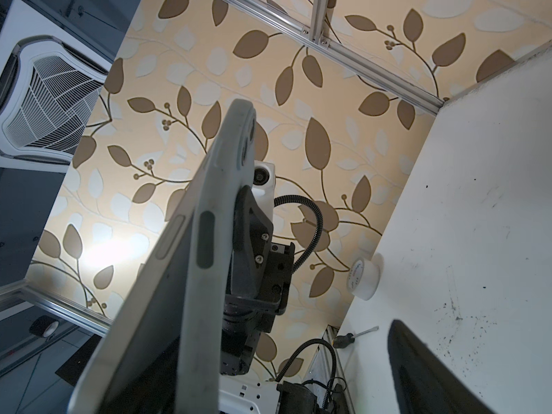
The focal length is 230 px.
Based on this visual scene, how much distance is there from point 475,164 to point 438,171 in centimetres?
10.5

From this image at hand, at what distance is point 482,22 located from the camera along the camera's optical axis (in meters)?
0.399

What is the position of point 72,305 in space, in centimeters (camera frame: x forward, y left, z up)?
(79.6, 63.0, -28.7)

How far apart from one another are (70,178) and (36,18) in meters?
1.483

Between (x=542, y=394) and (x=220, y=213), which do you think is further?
(x=542, y=394)

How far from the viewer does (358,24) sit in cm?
56.6

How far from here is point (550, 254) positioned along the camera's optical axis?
23.2 cm

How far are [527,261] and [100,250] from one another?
1004 millimetres

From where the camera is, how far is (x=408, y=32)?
1.660 feet

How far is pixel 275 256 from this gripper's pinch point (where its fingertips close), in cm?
12.3

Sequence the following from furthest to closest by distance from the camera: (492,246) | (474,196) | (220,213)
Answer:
1. (474,196)
2. (492,246)
3. (220,213)

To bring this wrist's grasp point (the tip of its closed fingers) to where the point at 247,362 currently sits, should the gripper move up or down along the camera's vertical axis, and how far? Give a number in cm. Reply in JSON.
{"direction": "down", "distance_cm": 13.1}

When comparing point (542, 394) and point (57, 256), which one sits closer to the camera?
point (542, 394)

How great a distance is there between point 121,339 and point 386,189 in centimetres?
76.7

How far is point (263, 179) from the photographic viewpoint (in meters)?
0.261

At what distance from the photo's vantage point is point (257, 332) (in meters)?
0.296

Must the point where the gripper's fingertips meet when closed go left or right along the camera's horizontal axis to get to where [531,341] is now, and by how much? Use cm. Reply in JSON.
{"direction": "right", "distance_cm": 25.8}

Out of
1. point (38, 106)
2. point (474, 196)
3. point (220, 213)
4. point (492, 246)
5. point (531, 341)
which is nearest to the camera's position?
point (220, 213)

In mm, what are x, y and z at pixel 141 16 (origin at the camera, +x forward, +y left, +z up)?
(738, 407, 547)

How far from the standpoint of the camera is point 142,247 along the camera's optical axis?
0.778 meters

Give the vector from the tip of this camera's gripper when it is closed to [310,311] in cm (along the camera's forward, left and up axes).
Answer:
(65.8, -11.0, -26.8)

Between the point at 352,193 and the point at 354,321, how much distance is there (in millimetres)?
346

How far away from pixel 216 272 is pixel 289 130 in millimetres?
696

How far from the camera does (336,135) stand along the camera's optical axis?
717 millimetres

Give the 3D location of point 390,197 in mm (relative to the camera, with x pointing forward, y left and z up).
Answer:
(716, -371, 28)

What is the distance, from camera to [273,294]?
19.4 cm
